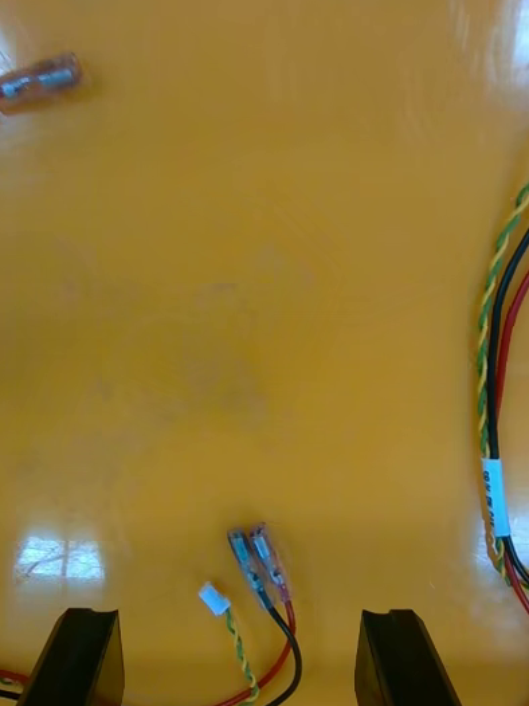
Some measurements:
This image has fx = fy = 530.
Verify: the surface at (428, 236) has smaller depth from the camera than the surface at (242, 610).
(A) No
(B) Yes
B
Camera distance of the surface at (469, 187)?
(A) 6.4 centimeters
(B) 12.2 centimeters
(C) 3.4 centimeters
B
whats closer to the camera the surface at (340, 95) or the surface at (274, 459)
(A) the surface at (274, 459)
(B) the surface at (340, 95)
B
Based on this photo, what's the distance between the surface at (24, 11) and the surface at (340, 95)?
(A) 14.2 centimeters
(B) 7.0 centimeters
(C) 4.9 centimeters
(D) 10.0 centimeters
B
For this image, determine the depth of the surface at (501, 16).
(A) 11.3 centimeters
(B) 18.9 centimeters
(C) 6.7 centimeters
A
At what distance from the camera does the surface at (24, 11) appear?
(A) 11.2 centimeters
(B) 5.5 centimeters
A
